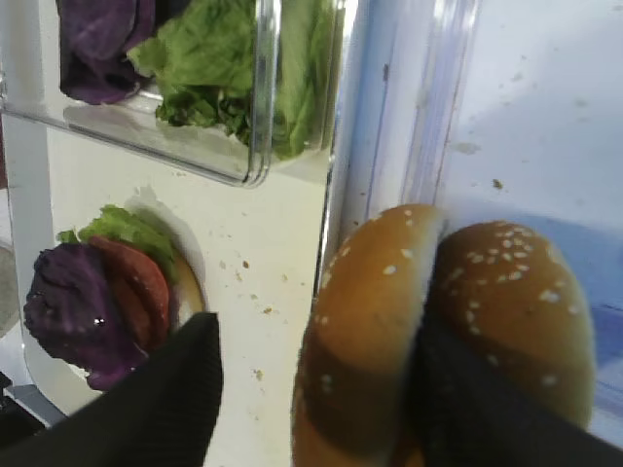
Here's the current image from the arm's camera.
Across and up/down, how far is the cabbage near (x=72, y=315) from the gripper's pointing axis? Move the gripper 0.123 meters left and 0.062 meters down.
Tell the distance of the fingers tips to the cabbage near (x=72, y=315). I'd put it at 0.178 meters.
